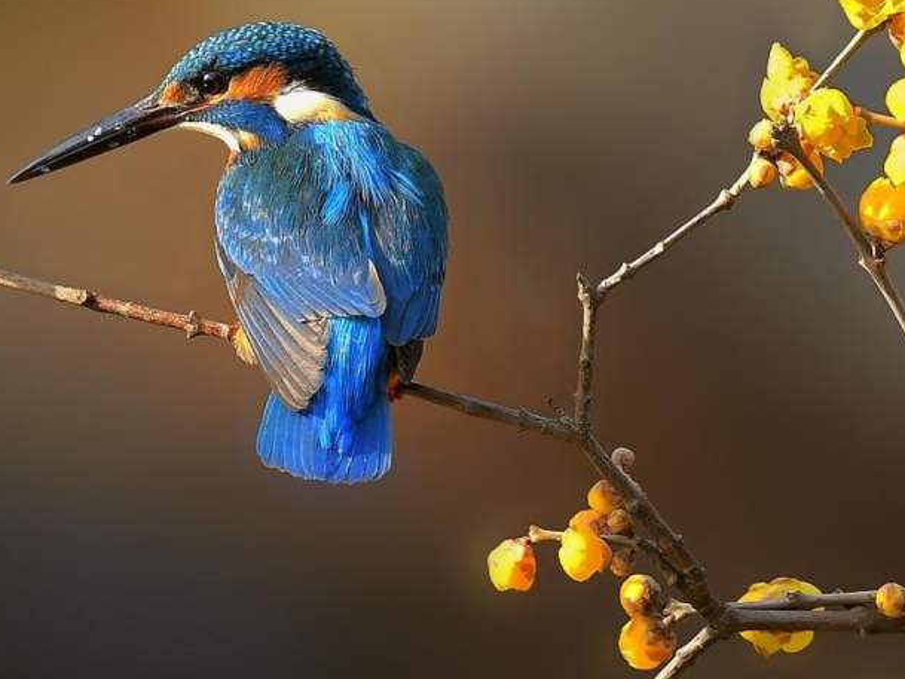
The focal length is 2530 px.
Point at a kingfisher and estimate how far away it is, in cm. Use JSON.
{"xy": [303, 235], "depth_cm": 55.3}
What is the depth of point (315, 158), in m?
0.575
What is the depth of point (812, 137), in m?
0.426
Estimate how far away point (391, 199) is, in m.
0.564
